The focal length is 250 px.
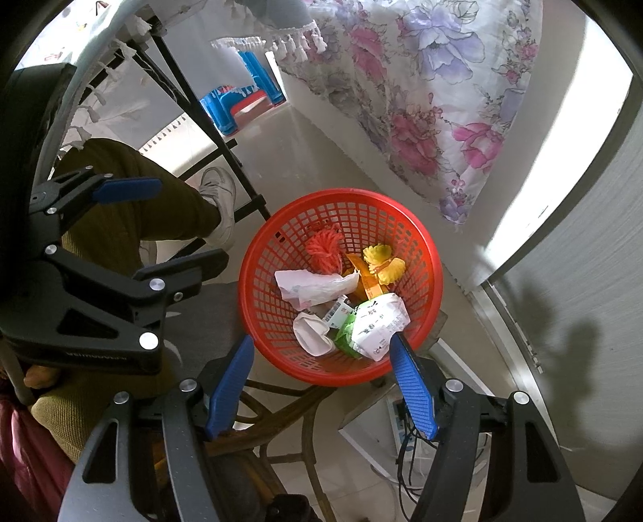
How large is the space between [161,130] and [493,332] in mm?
1403

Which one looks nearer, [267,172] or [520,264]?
[520,264]

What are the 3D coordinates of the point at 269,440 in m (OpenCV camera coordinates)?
(-0.059, 0.184, 0.224)

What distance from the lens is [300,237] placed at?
0.315 m

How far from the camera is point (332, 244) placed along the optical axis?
0.308 metres

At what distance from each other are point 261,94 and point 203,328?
125.4cm

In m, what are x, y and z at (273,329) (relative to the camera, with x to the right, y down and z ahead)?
(-0.056, 0.064, 0.272)

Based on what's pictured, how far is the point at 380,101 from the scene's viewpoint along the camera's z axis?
32.5 cm

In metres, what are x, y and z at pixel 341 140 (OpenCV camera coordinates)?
(0.067, -0.472, 0.787)

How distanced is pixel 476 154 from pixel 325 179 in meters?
0.646

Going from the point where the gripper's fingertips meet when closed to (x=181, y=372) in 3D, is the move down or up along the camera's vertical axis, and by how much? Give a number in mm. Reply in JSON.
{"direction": "down", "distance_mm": 70}

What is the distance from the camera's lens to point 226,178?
0.601 m

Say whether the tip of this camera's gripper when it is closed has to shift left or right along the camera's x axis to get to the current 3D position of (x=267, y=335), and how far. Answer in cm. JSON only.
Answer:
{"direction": "left", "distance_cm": 6.0}

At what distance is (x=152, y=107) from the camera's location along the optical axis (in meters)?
0.665

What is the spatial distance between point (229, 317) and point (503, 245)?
1.380 feet

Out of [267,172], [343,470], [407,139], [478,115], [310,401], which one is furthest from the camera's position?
[267,172]

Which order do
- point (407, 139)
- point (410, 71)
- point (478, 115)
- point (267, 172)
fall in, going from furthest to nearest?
point (267, 172)
point (407, 139)
point (410, 71)
point (478, 115)

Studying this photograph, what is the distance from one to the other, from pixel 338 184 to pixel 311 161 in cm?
16.4

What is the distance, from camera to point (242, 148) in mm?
983

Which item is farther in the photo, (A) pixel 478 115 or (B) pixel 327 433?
(B) pixel 327 433

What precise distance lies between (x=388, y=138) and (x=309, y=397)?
1.545ft

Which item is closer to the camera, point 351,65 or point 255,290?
point 255,290

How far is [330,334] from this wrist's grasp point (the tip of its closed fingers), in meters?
0.166

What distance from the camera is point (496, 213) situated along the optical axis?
298 millimetres

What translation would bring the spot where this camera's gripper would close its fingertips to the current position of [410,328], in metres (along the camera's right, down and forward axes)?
(0.072, 0.010, 0.067)

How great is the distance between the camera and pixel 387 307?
216mm

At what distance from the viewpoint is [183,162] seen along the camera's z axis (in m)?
1.091
